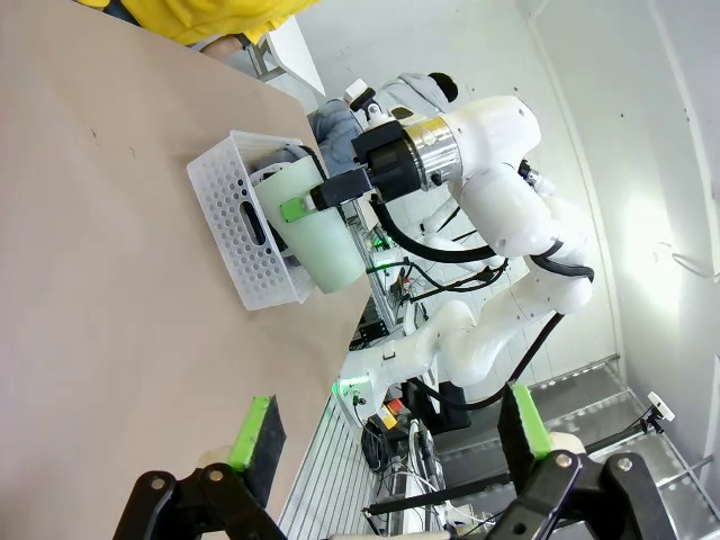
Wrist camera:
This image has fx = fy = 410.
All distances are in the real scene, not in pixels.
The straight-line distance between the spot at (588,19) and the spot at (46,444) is 3.0 metres.
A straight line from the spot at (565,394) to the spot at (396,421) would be 3.4 metres long.
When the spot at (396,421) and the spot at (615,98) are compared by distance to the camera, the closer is the spot at (396,421).
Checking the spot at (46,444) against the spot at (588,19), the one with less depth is the spot at (46,444).
